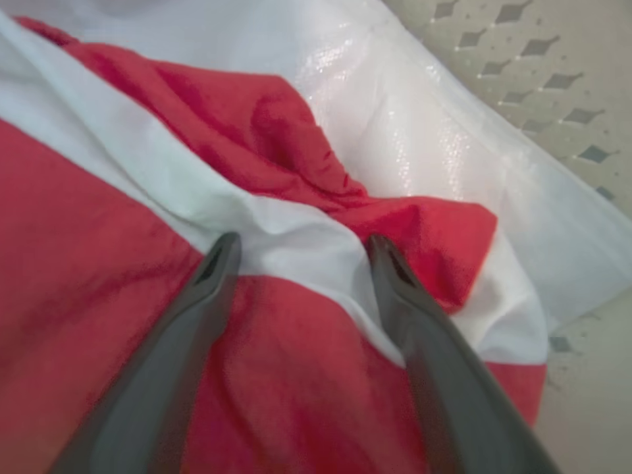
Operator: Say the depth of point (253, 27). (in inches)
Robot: 4.4 inches.
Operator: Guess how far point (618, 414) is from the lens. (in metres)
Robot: 0.091 metres.
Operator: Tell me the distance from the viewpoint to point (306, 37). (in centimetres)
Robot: 11.3 centimetres.
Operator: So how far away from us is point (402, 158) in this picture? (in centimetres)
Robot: 11.2 centimetres.
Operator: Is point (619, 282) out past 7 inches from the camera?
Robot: No.
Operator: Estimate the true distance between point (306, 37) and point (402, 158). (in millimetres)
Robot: 56 millimetres.
